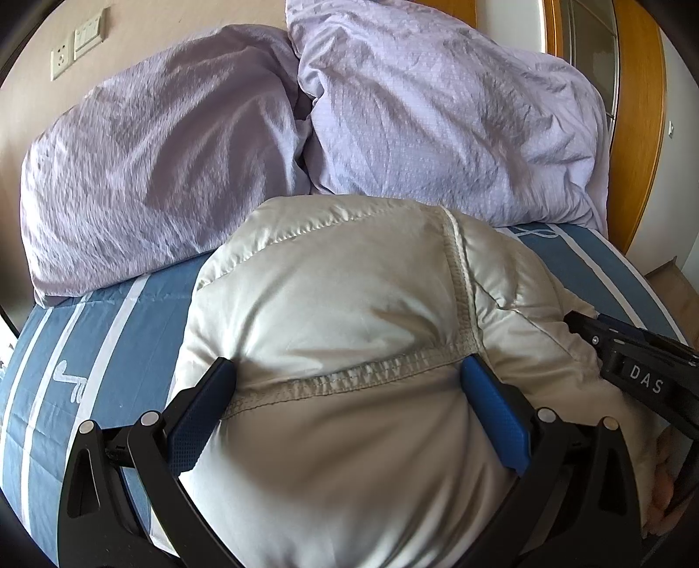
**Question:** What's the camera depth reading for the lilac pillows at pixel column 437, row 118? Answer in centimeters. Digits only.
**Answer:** 25.7

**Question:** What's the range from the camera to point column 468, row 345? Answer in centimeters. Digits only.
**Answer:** 11.1

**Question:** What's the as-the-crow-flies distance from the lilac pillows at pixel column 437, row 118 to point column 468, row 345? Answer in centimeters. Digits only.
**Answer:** 26.7

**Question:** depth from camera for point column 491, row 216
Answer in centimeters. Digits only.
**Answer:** 32.9

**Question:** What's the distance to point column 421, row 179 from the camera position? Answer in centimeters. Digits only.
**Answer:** 29.6

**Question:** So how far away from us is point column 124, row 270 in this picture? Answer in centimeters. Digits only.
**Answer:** 28.6

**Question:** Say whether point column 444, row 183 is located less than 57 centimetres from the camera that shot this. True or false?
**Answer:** True.

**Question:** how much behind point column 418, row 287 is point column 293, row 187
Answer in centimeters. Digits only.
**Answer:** 21.1

